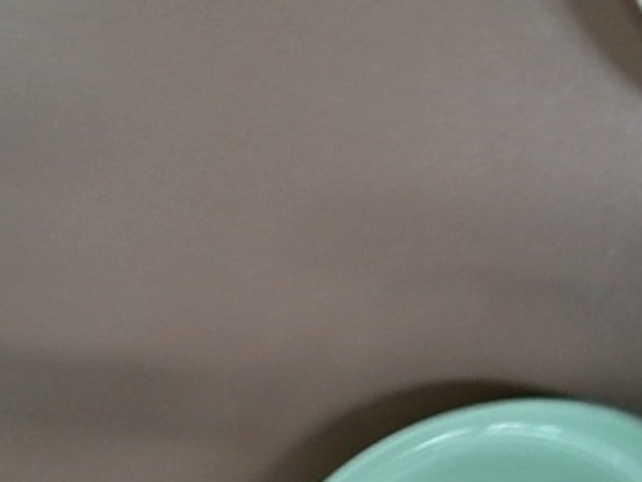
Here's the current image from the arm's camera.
Is pixel column 353, row 167 less than 0.6 m away from where the picture was taken?
1: Yes 2: No

1

Distance, pixel column 296, row 395 to pixel column 353, row 167?
1: 0.083 m 2: 0.177 m

1

For this image, is pixel column 485, row 476 less than 0.6 m away from the camera?
1: No 2: Yes

2

i need the depth for pixel column 233, row 104
1: 0.263 m 2: 0.142 m 3: 0.489 m

1

What distance is pixel column 246, row 331 from the camera at?
1: 0.609 m 2: 0.275 m 3: 0.409 m

2

Camera-to-pixel column 248, row 339 range?
1: 1.362 m 2: 0.275 m 3: 0.469 m 4: 0.799 m

2

How far does pixel column 314, row 225 lie from the point of view of this shot?
1: 1.003 m 2: 0.522 m 3: 1.929 m 4: 0.271 m

4

